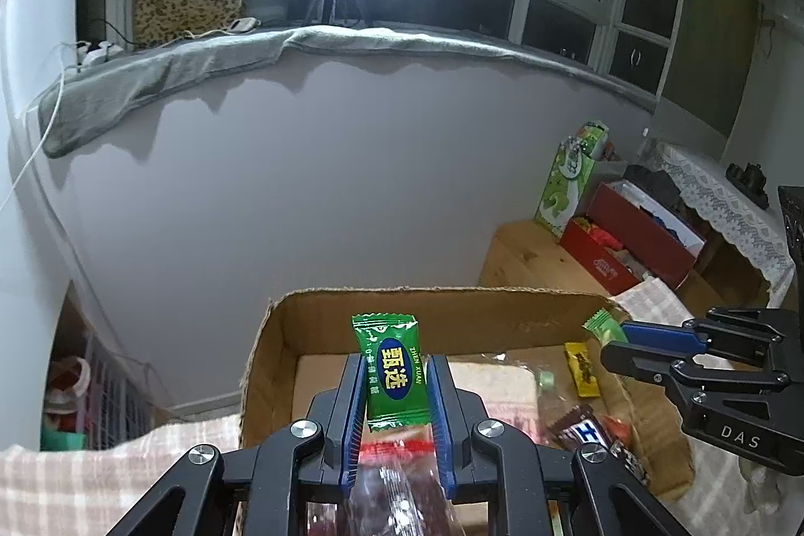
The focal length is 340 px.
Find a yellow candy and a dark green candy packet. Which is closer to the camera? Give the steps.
Yellow candy: at (581, 376), depth ≈ 23.3 cm
Dark green candy packet: at (393, 371), depth ≈ 12.2 cm
Compare the depths: 12.2 < 23.3
Closer: dark green candy packet
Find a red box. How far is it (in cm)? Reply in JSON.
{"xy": [636, 235], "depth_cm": 66.4}
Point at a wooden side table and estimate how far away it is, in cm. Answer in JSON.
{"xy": [520, 263], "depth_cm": 78.6}
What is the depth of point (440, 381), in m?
0.103
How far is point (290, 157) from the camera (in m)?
0.499
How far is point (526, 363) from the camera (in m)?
0.248
